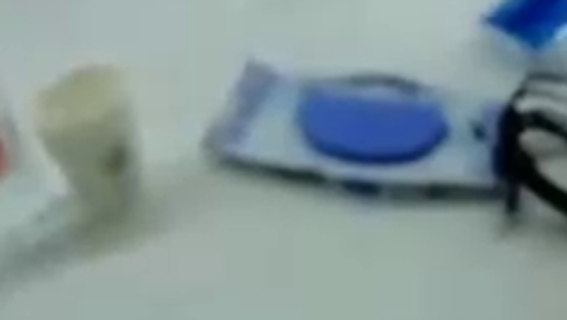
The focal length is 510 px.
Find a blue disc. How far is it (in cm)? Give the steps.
Pixel: (371, 126)
Endpoints: (300, 117), (445, 136)
Span in the image = √((445 - 300)² + (136 - 117)²) = 146 px
Real span ≈ 10.5 cm
Depth = focal length × real span / span in the image = 510 × 10.5 / 146 = 36.7 cm
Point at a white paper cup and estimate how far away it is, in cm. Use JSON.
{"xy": [82, 114], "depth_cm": 26.8}
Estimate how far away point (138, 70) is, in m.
0.453
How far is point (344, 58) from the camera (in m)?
0.454
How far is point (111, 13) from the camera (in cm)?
56.6
